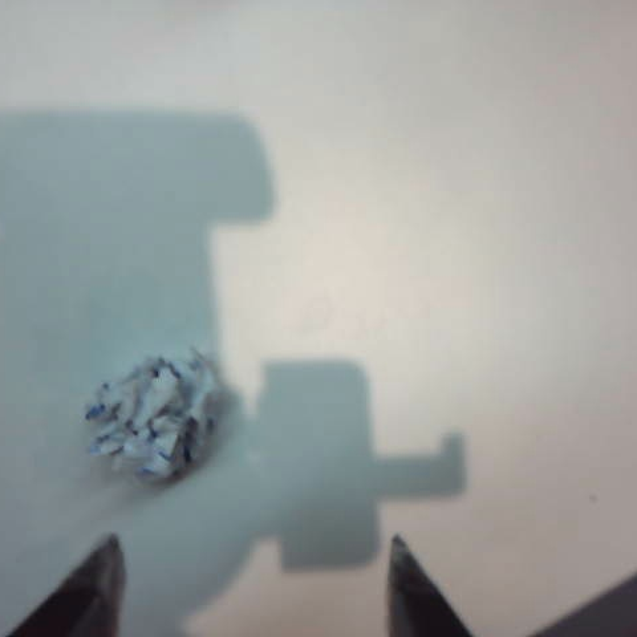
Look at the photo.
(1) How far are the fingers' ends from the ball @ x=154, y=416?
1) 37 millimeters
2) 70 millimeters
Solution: 2)
